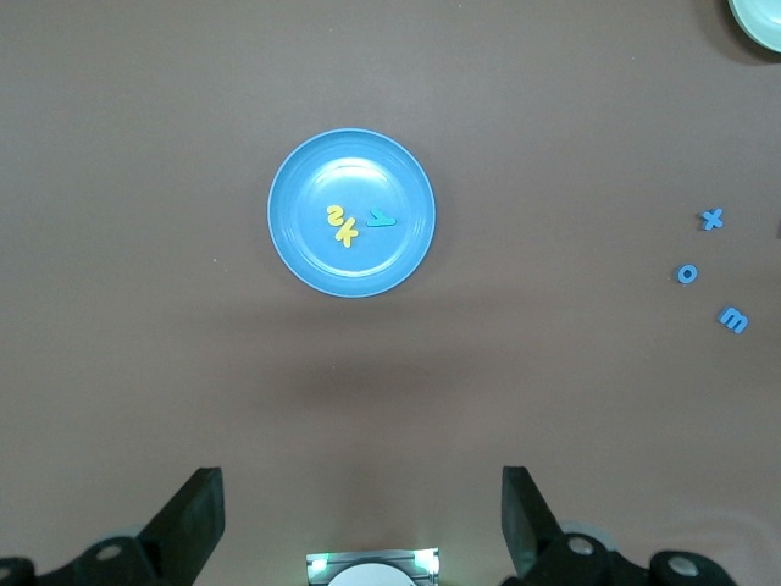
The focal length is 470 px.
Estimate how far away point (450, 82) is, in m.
0.555
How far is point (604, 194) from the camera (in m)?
0.593
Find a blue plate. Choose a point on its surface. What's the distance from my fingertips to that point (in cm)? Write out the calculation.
Where the fingertips would meet: at (364, 477), depth ≈ 16.4 cm
Blue plate: at (350, 198), depth ≈ 57.4 cm
Ahead = object depth - fingertip depth = 57.4 - 16.4 = 41.0 cm
Right of the fingertips ≈ -4.2 cm
Down from the fingertips ≈ -18.3 cm
Total distance = sqrt(ahead^2 + right^2 + down^2) = sqrt(41.0^2 + (-4.2)^2 + (-18.3)^2) = 45.1 cm
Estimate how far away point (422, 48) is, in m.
0.545
